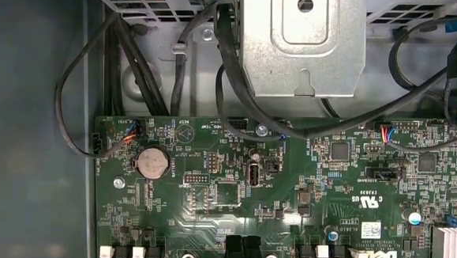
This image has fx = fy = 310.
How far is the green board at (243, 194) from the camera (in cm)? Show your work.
Real size ~ 23.2 cm
Edges: (96, 172), (438, 224)
Size in the image = sqrt((438 - 96)**2 + (224 - 172)**2) = 346 px
Depth = focal length * real size / size in the image = 310 * 23.2 / 346 = 20.8 cm
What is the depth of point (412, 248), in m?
0.21
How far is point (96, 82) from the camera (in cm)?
21.0
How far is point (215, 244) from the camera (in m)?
0.21
